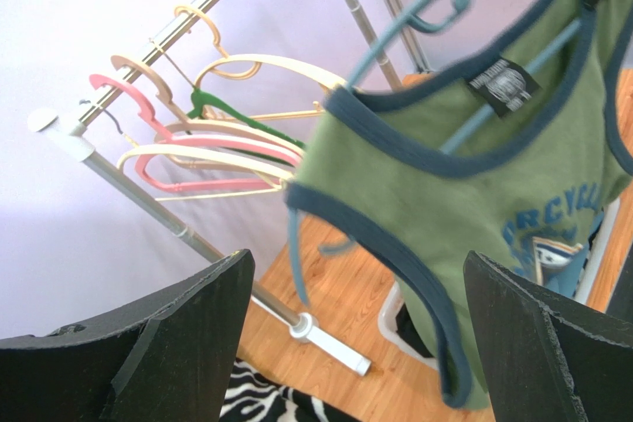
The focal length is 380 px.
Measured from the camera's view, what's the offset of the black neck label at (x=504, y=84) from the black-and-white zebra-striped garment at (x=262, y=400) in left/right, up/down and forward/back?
266 millimeters to the right, 402 millimeters up and 355 millimeters back

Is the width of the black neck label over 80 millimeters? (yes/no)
no

